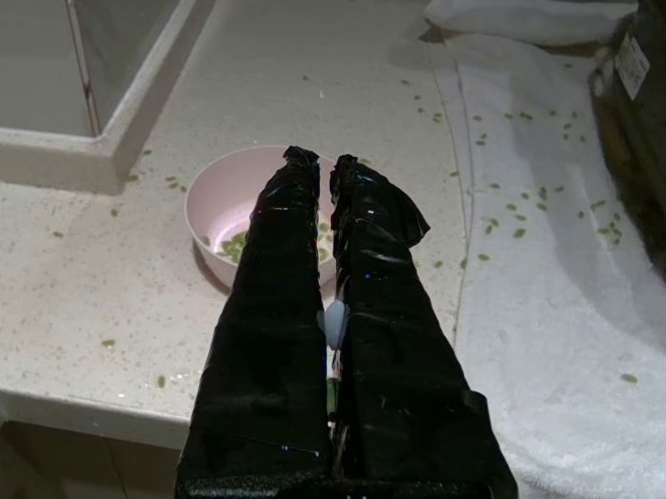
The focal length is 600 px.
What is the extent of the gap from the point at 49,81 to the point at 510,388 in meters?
0.36

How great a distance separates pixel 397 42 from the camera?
0.67 m

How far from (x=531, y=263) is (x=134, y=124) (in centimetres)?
31.7

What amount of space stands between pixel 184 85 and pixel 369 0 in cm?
28.5

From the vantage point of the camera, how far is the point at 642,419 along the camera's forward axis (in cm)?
36.5

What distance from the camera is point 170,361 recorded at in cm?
35.8

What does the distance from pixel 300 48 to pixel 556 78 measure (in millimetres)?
260

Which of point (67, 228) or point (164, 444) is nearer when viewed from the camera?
point (164, 444)

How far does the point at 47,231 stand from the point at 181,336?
13.8 centimetres

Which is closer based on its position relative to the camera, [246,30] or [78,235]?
[78,235]

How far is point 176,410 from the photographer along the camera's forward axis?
338mm

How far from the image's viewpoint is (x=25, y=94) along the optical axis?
406mm

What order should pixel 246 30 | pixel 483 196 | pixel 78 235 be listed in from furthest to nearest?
pixel 246 30, pixel 483 196, pixel 78 235

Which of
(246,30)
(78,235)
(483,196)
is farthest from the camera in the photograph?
(246,30)

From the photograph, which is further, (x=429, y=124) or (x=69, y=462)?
(x=429, y=124)

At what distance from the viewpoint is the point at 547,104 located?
1.936 feet

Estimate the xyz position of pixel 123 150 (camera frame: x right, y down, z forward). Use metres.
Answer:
(-0.161, -0.076, 0.449)

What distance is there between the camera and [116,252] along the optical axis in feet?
1.35

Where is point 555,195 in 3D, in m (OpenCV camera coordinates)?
(0.174, -0.043, 0.499)

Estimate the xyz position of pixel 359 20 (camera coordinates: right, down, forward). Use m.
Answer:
(0.030, -0.264, 0.694)

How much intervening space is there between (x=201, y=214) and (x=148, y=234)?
0.05 meters

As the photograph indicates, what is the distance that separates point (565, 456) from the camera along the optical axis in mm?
344

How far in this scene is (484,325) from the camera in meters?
0.40
